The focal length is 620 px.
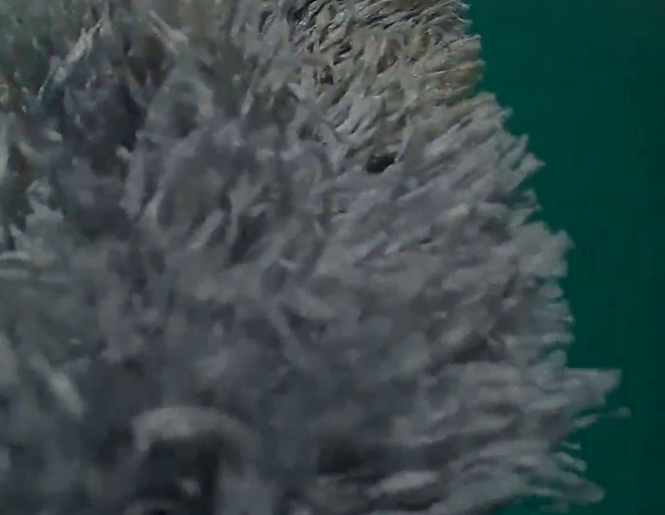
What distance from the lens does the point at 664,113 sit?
278mm

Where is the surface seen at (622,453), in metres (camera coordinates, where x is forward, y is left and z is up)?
(0.155, -0.072, -0.046)

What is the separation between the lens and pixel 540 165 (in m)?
0.210

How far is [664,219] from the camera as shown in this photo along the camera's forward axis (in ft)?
0.738

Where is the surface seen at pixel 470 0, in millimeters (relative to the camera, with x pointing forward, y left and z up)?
(287, -61, 111)

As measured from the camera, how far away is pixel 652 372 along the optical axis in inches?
6.92

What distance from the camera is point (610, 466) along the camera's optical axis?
151 millimetres

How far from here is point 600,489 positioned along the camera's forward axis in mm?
142

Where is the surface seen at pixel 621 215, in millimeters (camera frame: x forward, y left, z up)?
(217, -94, 14)

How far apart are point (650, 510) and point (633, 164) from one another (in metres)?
0.134

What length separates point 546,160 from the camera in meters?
0.223

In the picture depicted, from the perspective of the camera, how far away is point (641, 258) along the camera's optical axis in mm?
206

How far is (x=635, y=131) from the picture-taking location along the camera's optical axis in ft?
0.846
